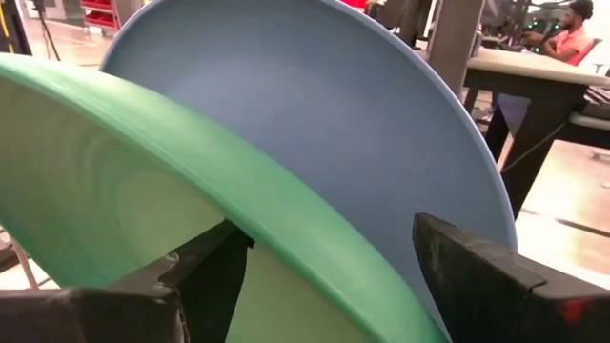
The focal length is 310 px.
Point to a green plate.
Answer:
[113,191]

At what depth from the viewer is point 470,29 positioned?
299 millimetres

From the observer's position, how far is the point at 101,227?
174 mm

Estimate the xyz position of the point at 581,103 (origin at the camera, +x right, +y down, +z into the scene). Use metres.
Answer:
(0.596, -0.155, 0.663)

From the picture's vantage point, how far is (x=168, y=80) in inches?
6.93

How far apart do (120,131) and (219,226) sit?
0.04 m

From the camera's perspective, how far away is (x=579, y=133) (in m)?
0.69

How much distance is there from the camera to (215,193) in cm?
5.9

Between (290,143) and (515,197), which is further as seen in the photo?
(515,197)

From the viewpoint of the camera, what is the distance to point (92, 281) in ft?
0.59

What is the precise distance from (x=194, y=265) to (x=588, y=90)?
929 millimetres

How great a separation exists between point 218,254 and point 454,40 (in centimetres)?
32.3

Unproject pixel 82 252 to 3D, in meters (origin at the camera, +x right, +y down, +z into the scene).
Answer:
(-0.131, 0.045, 0.177)

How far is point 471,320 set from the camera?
76 mm

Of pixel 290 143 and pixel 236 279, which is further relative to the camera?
pixel 290 143

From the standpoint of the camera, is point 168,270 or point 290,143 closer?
point 168,270

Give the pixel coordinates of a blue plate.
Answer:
(315,105)

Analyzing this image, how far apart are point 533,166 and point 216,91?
837 millimetres

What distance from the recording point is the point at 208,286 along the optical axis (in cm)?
7.0
